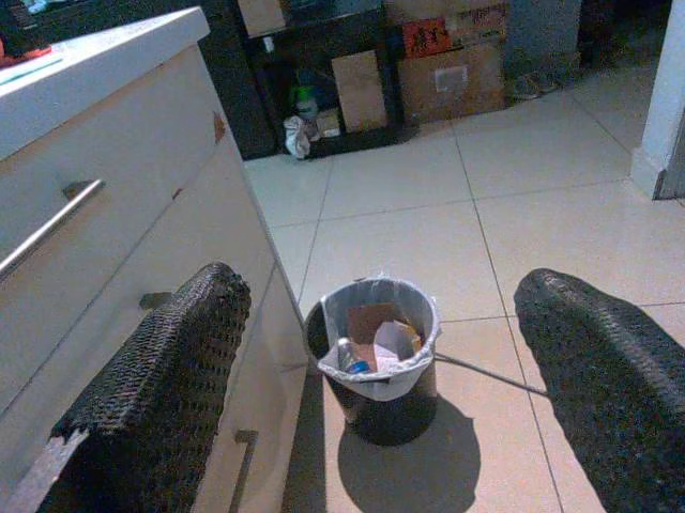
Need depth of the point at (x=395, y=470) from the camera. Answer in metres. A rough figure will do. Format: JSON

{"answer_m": 0.81}

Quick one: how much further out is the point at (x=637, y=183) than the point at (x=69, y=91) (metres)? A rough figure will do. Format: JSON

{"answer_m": 0.85}

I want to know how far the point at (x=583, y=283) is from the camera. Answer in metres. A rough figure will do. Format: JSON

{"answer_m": 0.09}

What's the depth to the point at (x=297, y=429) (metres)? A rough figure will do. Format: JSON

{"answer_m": 0.91}

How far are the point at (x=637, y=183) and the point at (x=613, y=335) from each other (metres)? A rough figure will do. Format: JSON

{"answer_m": 1.41}

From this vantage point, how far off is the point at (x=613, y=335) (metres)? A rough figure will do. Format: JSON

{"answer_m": 0.07}

